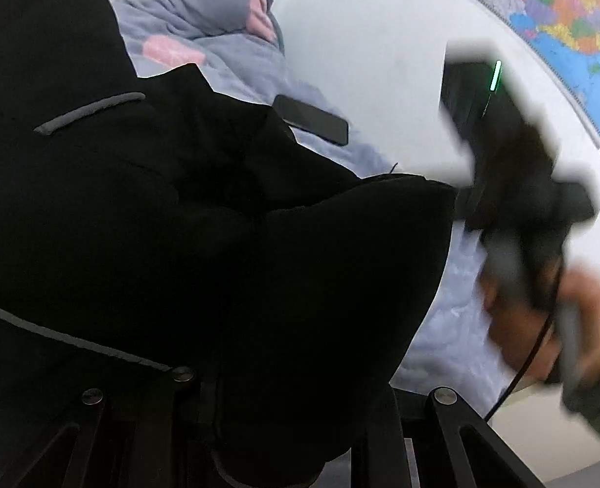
[request] Point to the bed. If it isn't there, say 'N/A'.
[reply] x=257, y=72
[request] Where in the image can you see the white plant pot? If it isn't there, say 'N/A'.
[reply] N/A
[request] is the spot at x=345, y=95 behind the spot at x=224, y=448 depth-wise
Write 1 for yes and 0 for no.
[reply] 1
[request] Depth reading at the spot at x=339, y=27? (Unit: millimeters)
[reply] 650 mm.
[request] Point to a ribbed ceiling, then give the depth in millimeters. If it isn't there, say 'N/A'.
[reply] N/A
